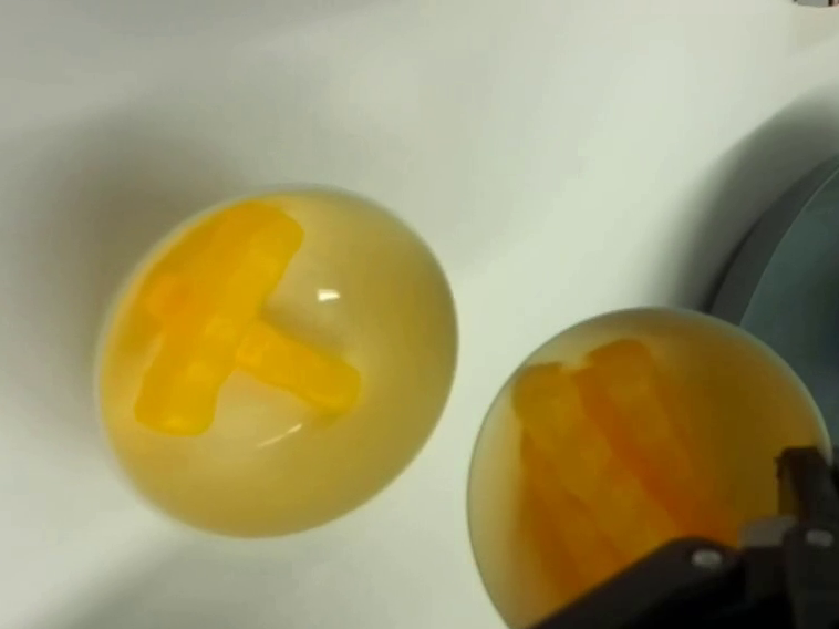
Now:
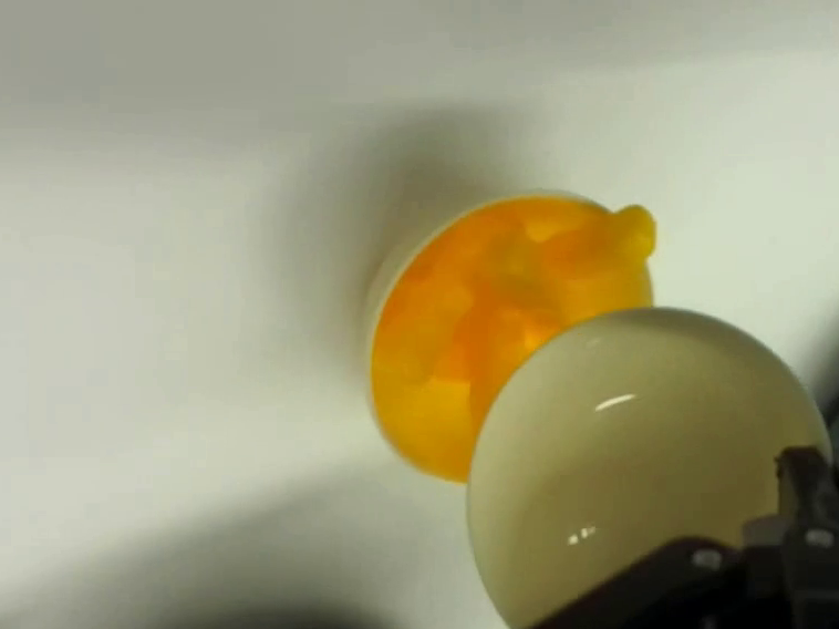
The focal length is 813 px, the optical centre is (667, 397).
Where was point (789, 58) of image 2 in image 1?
out of view
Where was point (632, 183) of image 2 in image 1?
[396, 145]
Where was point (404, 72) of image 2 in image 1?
[53, 84]
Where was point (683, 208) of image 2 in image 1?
[466, 158]
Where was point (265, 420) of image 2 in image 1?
[37, 527]
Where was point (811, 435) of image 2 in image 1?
on the gripper
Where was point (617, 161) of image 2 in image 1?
[368, 125]
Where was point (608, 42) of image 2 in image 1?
out of view
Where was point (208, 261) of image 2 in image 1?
out of view
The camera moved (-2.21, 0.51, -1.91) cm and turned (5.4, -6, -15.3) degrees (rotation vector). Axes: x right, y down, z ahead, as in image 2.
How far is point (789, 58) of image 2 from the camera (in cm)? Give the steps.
Same point in image 1: out of view, so can't triangulate
Depth ≈ 27.3 cm
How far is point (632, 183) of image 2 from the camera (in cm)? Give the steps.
Same point in image 1: (396, 145)
Lens distortion: small
Corrected for the turn = (396, 145) rotated by (-5.4, 6, 15.3) degrees = (554, 183)
Shift in x = 554 − 632 = -78 px
Pixels from centre = 554 − 667 = -113 px
Depth = (focal length × move right − pixels from centre × move ahead) ÷ shift = (813 × (-2.21) − (-113) × (-1.91)) ÷ (-78) = (-1796.73 − 215.83) ÷ (-78) = -2012.56 ÷ (-78) = 25.8 cm
